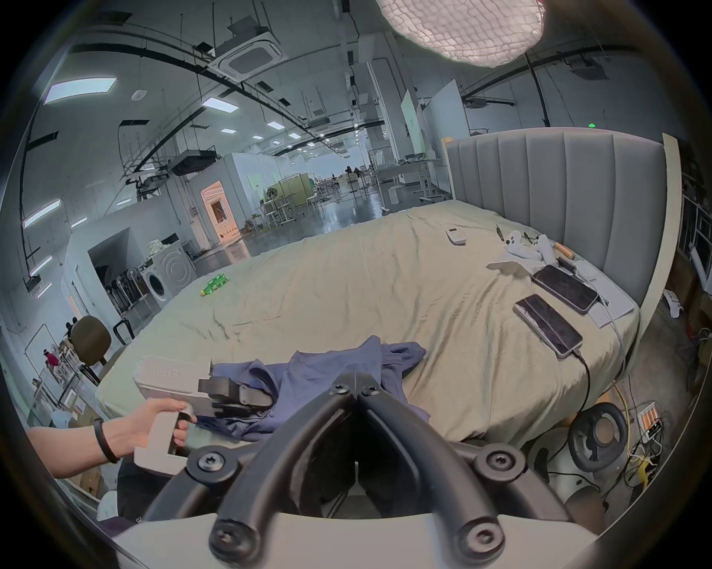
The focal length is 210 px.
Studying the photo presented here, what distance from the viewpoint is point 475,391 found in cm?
24.0

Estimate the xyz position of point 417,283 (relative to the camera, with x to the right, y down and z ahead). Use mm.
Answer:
(150, -2, 503)

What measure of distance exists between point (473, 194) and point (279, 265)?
1.001m

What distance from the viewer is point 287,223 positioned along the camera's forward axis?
17.997ft

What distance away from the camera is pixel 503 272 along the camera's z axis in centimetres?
43.5

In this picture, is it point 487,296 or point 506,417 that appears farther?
point 487,296

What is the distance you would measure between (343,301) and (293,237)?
3.694 metres

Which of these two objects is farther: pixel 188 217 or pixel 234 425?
pixel 188 217

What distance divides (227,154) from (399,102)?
588.3 cm

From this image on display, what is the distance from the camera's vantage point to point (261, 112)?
17.541 feet

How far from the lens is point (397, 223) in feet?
3.205

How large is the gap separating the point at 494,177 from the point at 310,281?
0.831 meters

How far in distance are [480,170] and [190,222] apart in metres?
8.644

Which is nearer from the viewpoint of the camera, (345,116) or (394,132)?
(394,132)

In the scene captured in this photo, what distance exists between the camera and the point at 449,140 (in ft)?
3.099

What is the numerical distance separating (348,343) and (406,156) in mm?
3851

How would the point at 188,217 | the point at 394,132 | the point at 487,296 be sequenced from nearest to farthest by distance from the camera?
1. the point at 487,296
2. the point at 394,132
3. the point at 188,217

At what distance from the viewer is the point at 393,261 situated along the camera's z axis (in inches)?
25.23

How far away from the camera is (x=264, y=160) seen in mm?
6790

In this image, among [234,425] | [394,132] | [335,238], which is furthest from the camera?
[394,132]

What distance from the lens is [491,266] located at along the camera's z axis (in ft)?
1.515

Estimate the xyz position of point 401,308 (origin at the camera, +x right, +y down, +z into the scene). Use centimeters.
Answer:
(9.7, 5.1, 44.4)

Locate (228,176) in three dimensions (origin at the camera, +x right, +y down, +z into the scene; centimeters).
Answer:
(-453.0, -384.1, 590.4)
